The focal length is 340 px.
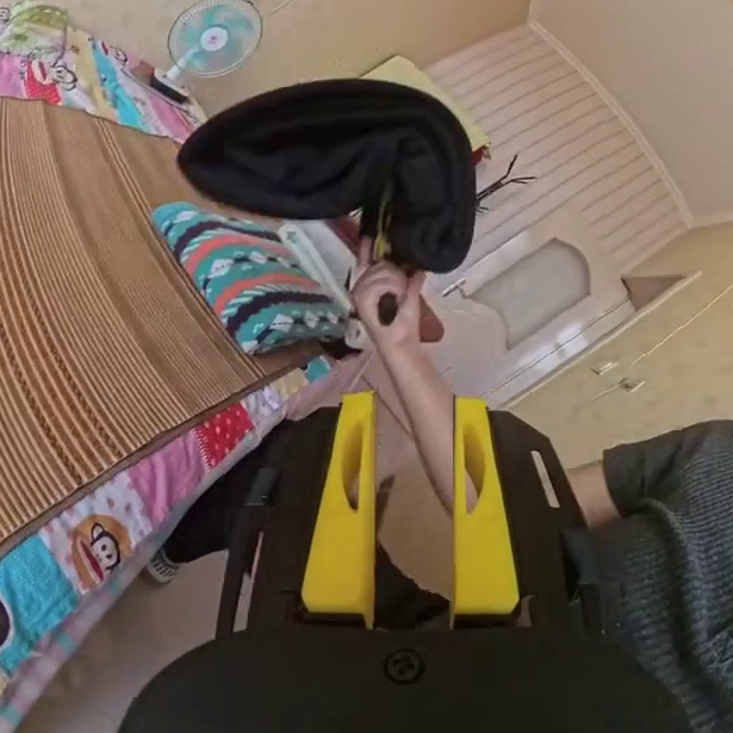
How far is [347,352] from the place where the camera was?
1.100 meters

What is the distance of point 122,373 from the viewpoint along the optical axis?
16.71 inches

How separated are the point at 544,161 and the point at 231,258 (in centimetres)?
257.9

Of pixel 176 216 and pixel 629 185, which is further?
pixel 629 185

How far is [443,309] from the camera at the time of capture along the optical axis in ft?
8.448

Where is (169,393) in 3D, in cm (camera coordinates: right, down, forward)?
(-30.6, 3.5, 48.1)

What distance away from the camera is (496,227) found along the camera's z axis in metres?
2.365

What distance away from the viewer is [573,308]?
230.0 centimetres

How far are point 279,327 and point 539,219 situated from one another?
241.5cm

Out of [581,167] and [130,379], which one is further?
[581,167]

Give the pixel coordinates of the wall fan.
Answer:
(215, 37)

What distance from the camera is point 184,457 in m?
0.456

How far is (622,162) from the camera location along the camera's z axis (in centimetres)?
194.3

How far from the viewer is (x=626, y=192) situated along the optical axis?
199.4cm

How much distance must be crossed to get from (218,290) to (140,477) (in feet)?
1.354

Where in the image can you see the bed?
[22, 321]

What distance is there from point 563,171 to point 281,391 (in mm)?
2694

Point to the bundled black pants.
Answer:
(331,148)

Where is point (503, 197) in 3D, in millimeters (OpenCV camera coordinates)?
(998, -1332, 2293)

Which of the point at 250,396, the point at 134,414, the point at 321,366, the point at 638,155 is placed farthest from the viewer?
the point at 638,155
